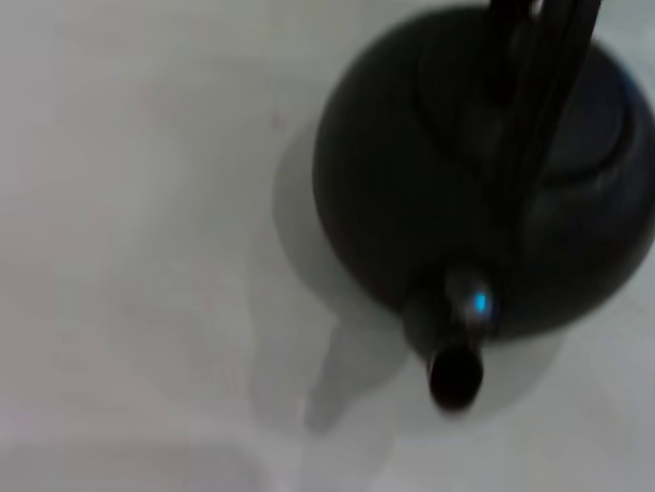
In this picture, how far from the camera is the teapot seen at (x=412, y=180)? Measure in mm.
223 millimeters

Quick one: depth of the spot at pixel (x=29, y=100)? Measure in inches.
12.7 inches

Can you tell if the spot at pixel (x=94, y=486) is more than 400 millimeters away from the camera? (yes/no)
No

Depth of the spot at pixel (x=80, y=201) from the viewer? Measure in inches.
11.6 inches

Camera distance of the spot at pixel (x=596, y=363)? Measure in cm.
27.5 centimeters

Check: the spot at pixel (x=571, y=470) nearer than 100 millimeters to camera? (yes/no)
No

